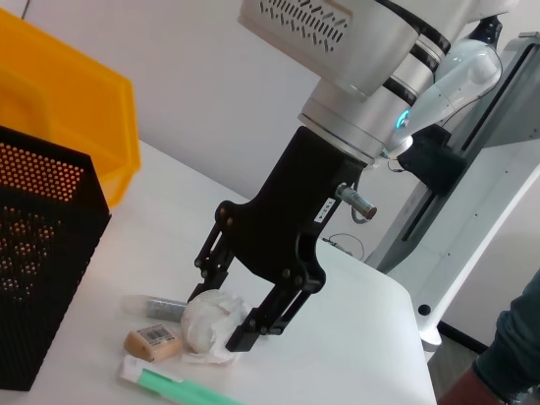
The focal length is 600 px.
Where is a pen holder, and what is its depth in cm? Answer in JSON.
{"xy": [41, 213], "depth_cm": 26.3}
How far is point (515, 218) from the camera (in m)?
2.74
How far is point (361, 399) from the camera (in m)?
0.47
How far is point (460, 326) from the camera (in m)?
2.95
